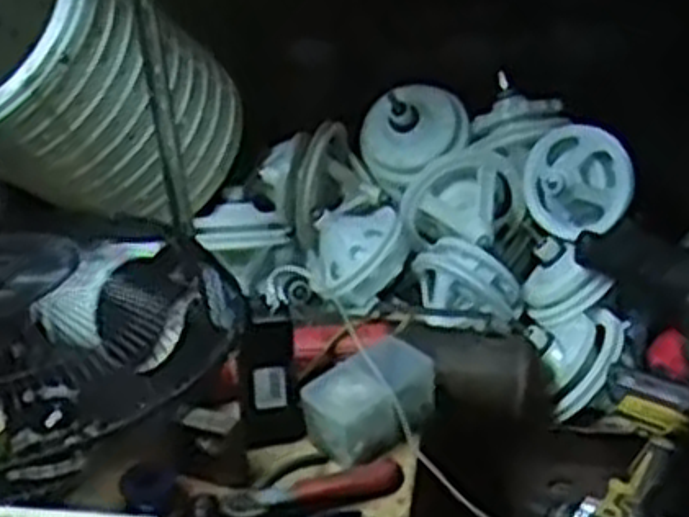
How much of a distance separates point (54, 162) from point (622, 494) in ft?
2.468

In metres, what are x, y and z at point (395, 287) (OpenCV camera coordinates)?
(0.067, 0.038, 1.502)

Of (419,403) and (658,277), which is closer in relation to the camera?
(419,403)

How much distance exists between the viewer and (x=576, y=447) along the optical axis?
4.567 feet

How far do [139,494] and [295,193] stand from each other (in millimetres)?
496

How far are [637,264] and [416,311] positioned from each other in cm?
28.3

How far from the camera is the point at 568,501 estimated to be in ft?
4.575

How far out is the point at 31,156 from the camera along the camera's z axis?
51.69 inches

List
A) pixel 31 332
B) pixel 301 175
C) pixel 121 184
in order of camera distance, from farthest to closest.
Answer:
pixel 301 175
pixel 121 184
pixel 31 332

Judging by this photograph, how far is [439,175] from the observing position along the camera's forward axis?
60.14 inches

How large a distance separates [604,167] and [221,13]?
2.223 feet

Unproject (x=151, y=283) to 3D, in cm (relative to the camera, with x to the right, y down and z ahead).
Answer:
(-19.0, 2.5, 113.6)

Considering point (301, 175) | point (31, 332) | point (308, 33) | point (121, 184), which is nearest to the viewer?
point (31, 332)

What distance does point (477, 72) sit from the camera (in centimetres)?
182.7

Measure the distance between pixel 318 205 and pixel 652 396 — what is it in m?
0.490

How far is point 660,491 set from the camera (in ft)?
4.278

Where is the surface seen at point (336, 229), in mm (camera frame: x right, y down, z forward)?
(-10, -37, 1489)

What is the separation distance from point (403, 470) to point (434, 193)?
18.32 inches

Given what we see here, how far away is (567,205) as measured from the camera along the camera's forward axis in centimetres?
146.1

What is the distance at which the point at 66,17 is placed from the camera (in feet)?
4.096

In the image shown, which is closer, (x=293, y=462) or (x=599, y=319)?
(x=293, y=462)

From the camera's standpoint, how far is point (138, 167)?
4.486ft

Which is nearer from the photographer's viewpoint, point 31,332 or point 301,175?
point 31,332
